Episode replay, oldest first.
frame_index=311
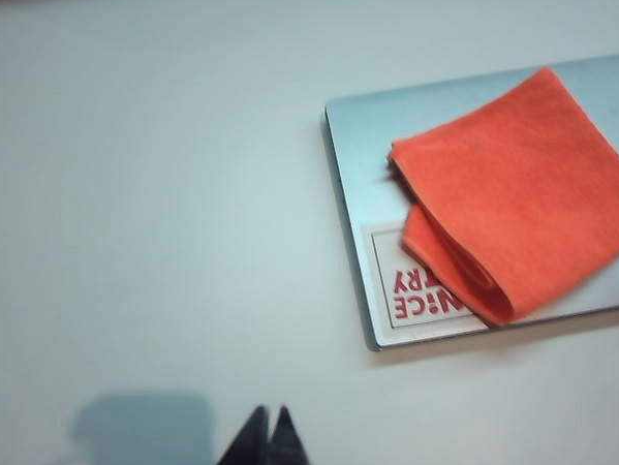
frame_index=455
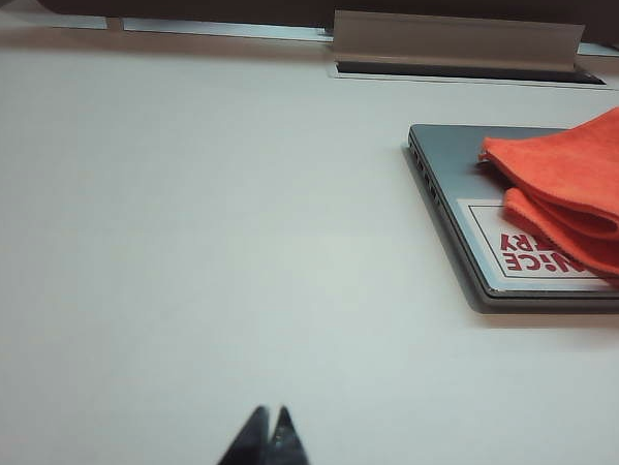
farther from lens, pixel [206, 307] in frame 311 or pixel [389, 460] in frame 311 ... Pixel [206, 307] in frame 311
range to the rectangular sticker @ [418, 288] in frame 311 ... 34.9 centimetres
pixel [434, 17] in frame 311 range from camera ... 50.2 centimetres
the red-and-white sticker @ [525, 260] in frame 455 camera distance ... 29.9 centimetres
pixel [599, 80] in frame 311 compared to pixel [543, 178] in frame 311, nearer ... Pixel [543, 178] in frame 311
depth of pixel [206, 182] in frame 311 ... 42.4 centimetres
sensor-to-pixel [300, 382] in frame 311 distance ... 34.2 centimetres
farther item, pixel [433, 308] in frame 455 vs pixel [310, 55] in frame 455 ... Pixel [310, 55] in frame 455
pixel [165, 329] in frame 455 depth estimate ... 26.5 centimetres
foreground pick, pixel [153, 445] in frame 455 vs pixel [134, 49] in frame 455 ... Pixel [153, 445] in frame 455
